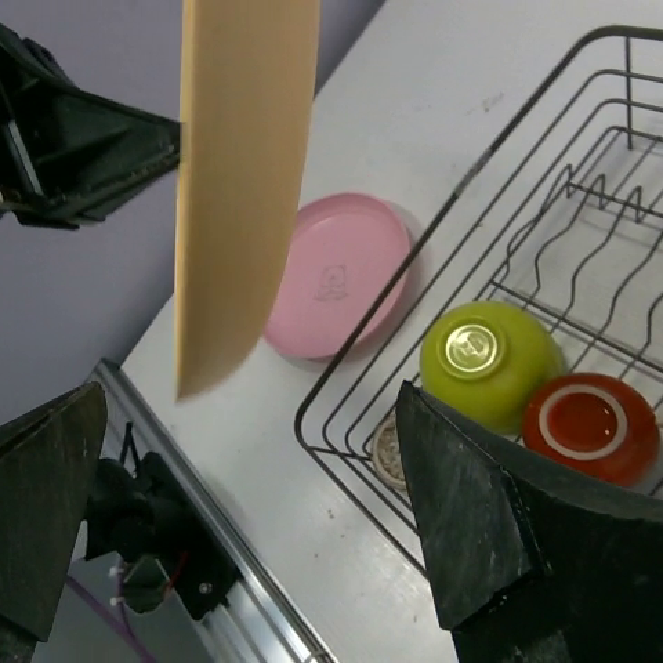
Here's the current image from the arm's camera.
(1) To centre the dish rack near 571,221 in the photo, should the camera be panned left or right? Return JSON.
Solution: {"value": "right"}
(2) Relative to the lime-green bowl near 488,355, is steering to the right a move away from or toward it? Return JSON.
Solution: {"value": "toward"}
